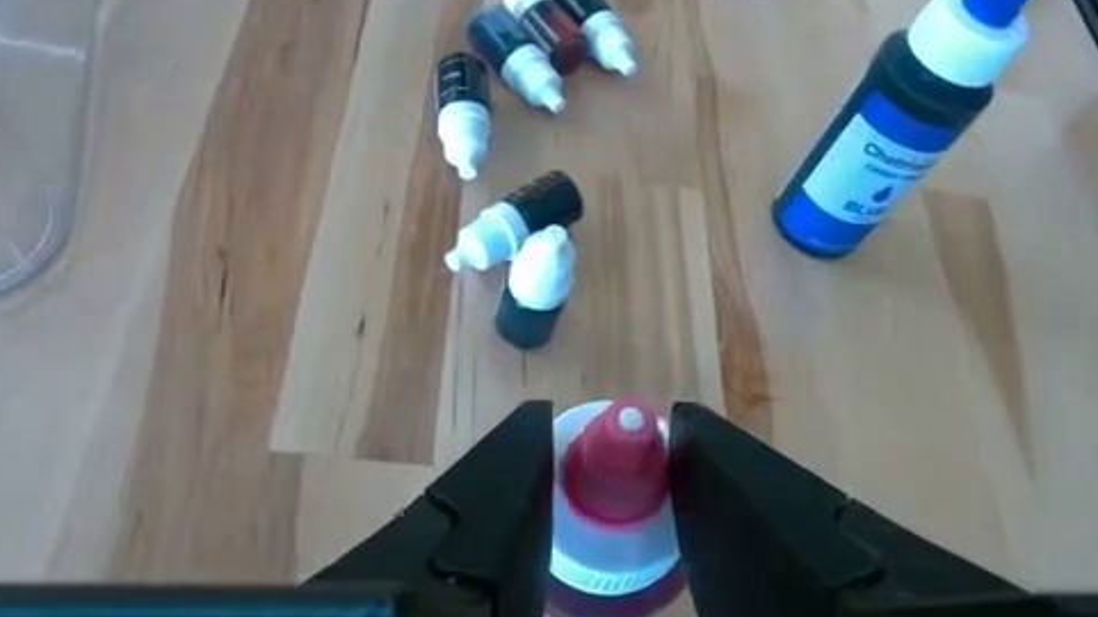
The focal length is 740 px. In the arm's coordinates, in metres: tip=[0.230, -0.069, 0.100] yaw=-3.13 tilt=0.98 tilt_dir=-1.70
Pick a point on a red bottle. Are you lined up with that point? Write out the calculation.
Red bottle: pixel (606, 494)
Spot straight below the gripper: (624, 441)
Error right in the image ≈ -0.003 m
Error up in the image ≈ -0.008 m
Image right, in the arm's axes = (cos(yaw), sin(yaw)) = (cos(-3.13), sin(-3.13)) = (-1.000, -0.012)
Image up, in the arm's axes = (-sin(yaw), cos(yaw)) = (0.012, -1.000)
Move = error right × image right + error up × image up = -0.003 × (-1.000, -0.012) + (-0.008) × (0.012, -1.000) = (0.003, 0.008) m
New position = tip + move = (0.230, -0.069) + (0.003, 0.008) = (0.233, -0.061) m
Length of the move = √(0.003² + 0.008²) = 0.009 m
Lined up (within 0.02 m)? 0.009 < 0.02, so yes
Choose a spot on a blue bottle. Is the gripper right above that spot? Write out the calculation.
Blue bottle: pixel (893, 113)
Spot straight below the gripper: (624, 441)
Error right in the image ≈ 0.095 m
Error up in the image ≈ 0.125 m
Image right, in the arm's axes = (cos(yaw), sin(yaw)) = (cos(-3.13), sin(-3.13)) = (-1.000, -0.012)
Image up, in the arm's axes = (-sin(yaw), cos(yaw)) = (0.012, -1.000)
Move = error right × image right + error up × image up = 0.095 × (-1.000, -0.012) + 0.125 × (0.012, -1.000) = (-0.093, -0.126) m
New position = tip + move = (0.230, -0.069) + (-0.093, -0.126) = (0.137, -0.195) m
Length of the move = √((-0.093)² + (-0.126)²) = 0.157 m
Lined up (within 0.02 m)? 0.157 ≥ 0.02, so no
